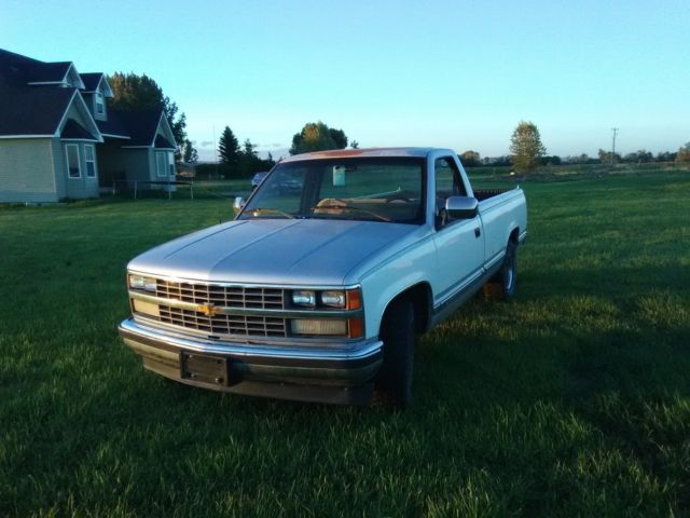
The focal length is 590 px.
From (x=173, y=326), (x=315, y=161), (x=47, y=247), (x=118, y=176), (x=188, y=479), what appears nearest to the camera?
(x=188, y=479)

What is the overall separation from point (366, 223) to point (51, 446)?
8.01 feet

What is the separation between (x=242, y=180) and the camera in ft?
199

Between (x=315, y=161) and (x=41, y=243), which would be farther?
(x=41, y=243)

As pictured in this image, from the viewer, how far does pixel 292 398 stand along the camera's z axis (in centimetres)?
345

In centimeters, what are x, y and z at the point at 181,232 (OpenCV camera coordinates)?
(-390, -63, 1417)

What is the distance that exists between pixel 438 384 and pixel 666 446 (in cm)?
148

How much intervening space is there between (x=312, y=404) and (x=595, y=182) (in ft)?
143

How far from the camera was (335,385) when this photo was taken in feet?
11.0

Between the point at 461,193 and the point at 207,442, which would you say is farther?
the point at 461,193

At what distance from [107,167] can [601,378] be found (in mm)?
35043

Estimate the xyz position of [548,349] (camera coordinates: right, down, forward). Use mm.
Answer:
(1694, 750, 4953)

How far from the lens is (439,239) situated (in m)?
4.45

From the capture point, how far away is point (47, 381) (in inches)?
173

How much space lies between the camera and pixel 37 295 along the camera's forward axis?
745cm

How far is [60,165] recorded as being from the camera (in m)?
26.6

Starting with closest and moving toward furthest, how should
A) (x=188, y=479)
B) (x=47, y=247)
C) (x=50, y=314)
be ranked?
1. (x=188, y=479)
2. (x=50, y=314)
3. (x=47, y=247)

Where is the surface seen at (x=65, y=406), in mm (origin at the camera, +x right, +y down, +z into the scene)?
(-1855, 976, 3939)

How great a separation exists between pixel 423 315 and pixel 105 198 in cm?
2754

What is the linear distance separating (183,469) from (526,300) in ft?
15.3

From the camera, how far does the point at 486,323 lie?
583 cm

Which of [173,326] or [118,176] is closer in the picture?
[173,326]

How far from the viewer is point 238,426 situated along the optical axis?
144 inches
